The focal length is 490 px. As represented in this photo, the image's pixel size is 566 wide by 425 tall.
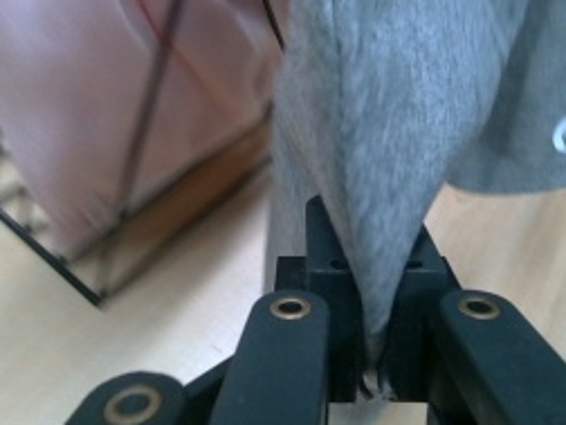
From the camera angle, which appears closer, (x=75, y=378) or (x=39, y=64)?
(x=39, y=64)

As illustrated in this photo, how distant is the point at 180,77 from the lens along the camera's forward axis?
0.230 meters

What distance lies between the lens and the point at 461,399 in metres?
0.068

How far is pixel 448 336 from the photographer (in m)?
0.068

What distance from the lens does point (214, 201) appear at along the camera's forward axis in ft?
1.016

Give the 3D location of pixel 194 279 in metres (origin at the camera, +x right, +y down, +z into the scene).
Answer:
(-0.049, 0.037, 0.276)

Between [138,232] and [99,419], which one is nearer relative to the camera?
[99,419]

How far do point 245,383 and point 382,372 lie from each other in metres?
0.037

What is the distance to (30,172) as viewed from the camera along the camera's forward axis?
225 mm

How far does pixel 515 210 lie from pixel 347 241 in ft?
0.926

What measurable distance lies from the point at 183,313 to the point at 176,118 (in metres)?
0.103

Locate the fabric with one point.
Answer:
(436, 77)

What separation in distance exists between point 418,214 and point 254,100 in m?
0.192

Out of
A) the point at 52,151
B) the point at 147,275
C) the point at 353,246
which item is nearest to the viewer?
the point at 353,246

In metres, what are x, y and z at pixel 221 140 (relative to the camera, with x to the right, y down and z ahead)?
(-0.034, -0.040, 0.275)

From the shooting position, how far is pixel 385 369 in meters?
0.085

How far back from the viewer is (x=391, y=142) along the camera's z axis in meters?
0.086

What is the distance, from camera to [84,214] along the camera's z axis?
0.244 m
